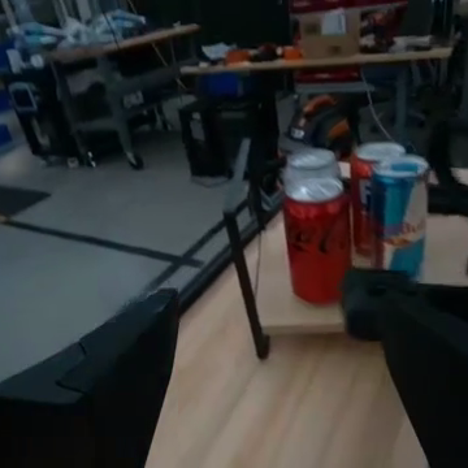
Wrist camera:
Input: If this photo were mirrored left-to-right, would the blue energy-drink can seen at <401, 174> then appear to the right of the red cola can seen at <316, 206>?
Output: no
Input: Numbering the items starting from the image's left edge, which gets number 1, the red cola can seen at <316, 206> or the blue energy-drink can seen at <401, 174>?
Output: the red cola can
